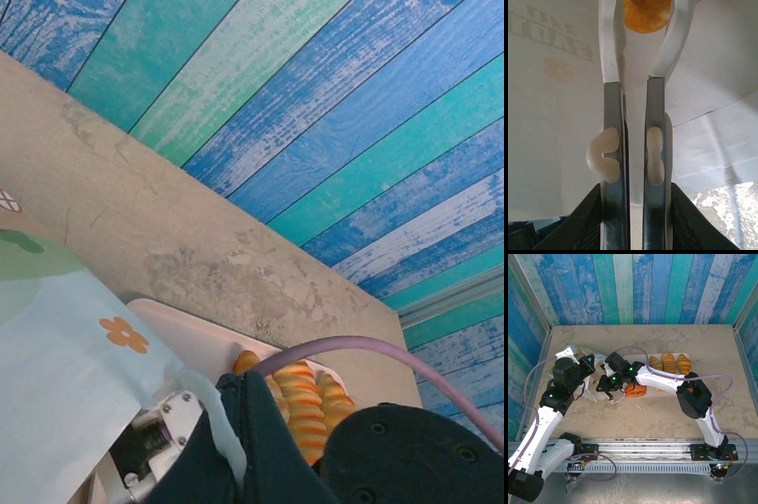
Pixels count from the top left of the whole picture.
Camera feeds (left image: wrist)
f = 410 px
Query: which one is more distant the pink tray at (194, 336) or the spot at pixel (282, 229)
Result: The spot at pixel (282, 229)
Query: With the spot at pixel (31, 123) as zero, what's the depth of the spot at pixel (359, 99)? Measure in centimetres.
Result: Roughly 12.1 centimetres
Query: distance from camera to the spot at pixel (296, 338)? Measure in centimetres.
Result: Roughly 61.6 centimetres
Query: How much is the distance from the pink tray at (194, 336) to the spot at pixel (282, 229)? Measure in centimetres.
Result: Roughly 33.8 centimetres
Query: Give me the direct distance from the spot at pixel (230, 111) to the spot at pixel (359, 99). Measure in centimetres.
Result: Roughly 17.8 centimetres
Query: Depth reading at the spot at pixel (338, 429)? Measure in centimetres.
Result: Roughly 14.4 centimetres
